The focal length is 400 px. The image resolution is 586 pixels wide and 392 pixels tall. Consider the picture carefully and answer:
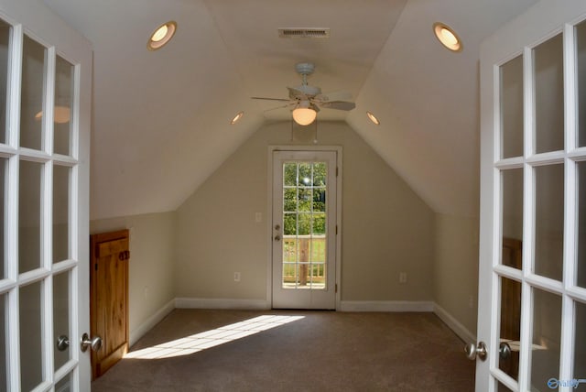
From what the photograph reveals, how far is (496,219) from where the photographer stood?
1349 mm

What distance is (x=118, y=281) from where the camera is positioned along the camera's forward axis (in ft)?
10.8

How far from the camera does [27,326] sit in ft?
3.80

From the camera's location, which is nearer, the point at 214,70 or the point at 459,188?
the point at 214,70

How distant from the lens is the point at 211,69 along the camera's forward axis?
2740mm

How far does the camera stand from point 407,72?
8.42 ft

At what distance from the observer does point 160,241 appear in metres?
4.51

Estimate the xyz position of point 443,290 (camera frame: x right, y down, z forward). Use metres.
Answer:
(1.74, 1.10, 4.65)

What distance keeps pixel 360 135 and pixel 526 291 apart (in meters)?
3.95

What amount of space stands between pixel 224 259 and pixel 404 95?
10.3 ft

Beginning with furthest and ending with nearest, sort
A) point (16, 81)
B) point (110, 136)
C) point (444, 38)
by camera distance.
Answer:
point (110, 136) > point (444, 38) > point (16, 81)

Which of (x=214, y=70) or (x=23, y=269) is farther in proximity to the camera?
(x=214, y=70)

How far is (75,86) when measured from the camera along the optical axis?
1338 millimetres

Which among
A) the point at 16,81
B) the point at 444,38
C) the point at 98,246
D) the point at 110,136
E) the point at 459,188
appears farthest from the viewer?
the point at 459,188

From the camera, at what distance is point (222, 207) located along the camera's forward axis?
508 centimetres

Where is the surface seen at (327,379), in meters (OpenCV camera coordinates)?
(0.27, 1.42, 3.11)

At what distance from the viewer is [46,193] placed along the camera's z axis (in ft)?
3.96

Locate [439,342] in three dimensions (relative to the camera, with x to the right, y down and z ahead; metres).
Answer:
(1.44, 1.43, 3.93)

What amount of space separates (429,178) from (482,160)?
2572 millimetres

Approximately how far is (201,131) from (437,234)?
305 centimetres

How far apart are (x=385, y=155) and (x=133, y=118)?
3079 millimetres

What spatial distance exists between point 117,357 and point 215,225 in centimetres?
205

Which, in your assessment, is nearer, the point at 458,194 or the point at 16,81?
the point at 16,81
